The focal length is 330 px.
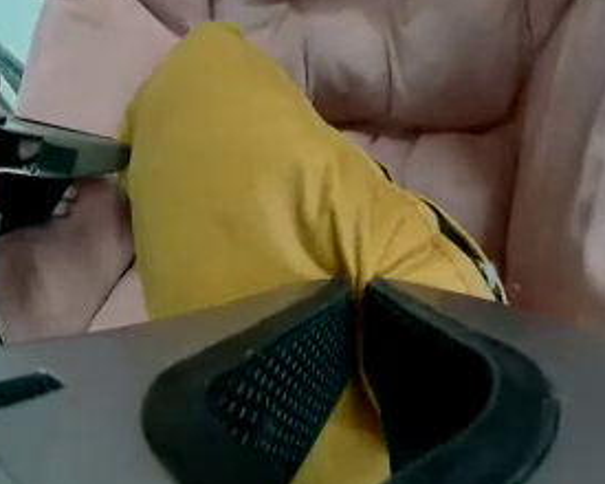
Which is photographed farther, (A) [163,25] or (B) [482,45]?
(A) [163,25]

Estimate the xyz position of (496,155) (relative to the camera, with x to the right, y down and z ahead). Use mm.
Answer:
(160, -64, 240)

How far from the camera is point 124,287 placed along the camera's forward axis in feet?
1.184

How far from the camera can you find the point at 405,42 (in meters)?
0.253

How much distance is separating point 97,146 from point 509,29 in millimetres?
332

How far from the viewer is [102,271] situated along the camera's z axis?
34.6 cm

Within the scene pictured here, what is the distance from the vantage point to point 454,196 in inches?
9.95

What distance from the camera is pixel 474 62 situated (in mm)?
224

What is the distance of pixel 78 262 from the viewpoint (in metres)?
0.325

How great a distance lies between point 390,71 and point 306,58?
0.098 m

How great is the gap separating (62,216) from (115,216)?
0.175 feet

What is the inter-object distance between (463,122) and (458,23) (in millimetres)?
92

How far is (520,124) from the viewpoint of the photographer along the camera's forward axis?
22.3cm

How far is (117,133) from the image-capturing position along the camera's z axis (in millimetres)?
311

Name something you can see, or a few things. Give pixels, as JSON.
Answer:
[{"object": "cushion", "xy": [243, 170]}]

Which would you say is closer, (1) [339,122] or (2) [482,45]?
(2) [482,45]

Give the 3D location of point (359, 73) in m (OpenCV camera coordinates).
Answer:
(0.054, -0.165, 0.296)
